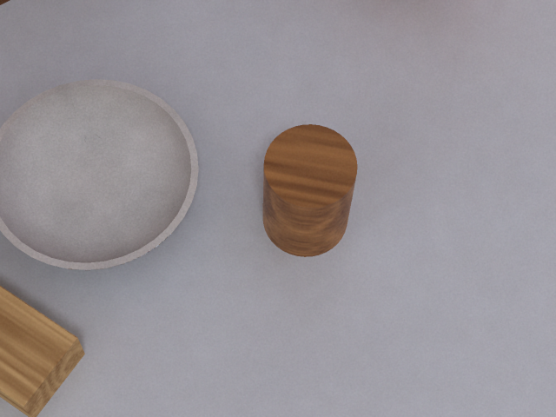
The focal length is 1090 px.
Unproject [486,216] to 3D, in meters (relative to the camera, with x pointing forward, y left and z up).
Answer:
(0.471, -0.090, -0.004)

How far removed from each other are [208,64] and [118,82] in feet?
0.16

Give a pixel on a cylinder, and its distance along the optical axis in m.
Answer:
(307, 189), 0.420 m

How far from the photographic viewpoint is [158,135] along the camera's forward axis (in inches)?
18.58

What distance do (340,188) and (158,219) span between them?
8.4cm

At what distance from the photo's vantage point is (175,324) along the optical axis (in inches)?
17.60

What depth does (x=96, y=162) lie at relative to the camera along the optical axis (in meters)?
0.47

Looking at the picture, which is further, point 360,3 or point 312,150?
point 360,3

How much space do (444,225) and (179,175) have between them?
0.378 feet

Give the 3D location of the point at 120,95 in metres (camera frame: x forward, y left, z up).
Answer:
(0.471, 0.068, 0.049)

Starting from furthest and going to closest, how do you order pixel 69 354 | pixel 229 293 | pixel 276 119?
pixel 276 119
pixel 229 293
pixel 69 354

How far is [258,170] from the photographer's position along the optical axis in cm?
47.8

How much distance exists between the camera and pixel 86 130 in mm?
478

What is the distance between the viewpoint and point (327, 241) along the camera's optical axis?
1.483ft

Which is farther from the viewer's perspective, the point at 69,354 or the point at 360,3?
the point at 360,3

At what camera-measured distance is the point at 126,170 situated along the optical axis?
47.2cm

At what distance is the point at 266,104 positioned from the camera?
492 millimetres

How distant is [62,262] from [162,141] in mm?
72
